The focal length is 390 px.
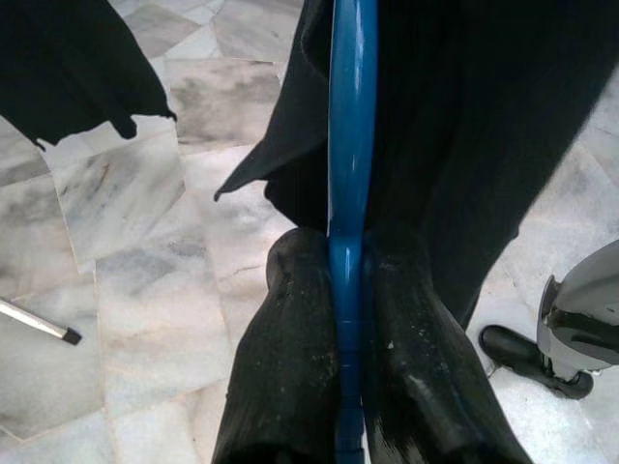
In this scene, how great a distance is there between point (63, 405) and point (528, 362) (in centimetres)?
88.8

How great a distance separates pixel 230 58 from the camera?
1.128 meters

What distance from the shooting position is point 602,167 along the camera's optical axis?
88.8 centimetres

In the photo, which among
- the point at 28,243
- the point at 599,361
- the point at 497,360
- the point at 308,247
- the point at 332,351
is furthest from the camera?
the point at 28,243

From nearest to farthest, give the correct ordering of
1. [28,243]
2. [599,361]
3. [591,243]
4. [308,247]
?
1. [308,247]
2. [599,361]
3. [591,243]
4. [28,243]

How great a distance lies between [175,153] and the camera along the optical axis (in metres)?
1.000

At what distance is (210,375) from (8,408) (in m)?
0.416

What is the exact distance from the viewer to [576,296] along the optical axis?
0.369 m

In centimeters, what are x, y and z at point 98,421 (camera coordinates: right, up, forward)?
(-41.8, -35.6, 74.3)

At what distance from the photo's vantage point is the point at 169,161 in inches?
39.04

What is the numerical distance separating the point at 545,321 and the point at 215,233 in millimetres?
675

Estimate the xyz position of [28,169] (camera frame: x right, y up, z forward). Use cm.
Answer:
(-76.8, 18.1, 102.8)

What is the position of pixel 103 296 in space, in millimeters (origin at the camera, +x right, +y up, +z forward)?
(-467, -132, 854)

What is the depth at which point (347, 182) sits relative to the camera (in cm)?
8.3

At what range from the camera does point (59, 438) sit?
2.421 feet

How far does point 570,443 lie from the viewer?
2.153 feet

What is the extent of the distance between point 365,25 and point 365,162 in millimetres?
27

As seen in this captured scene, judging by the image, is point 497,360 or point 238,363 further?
point 497,360

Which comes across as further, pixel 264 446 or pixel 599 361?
pixel 599 361

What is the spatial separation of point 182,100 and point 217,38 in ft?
0.828

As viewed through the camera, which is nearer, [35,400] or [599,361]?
[599,361]

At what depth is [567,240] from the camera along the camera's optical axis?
82.3 centimetres

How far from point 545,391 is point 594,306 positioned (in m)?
0.432
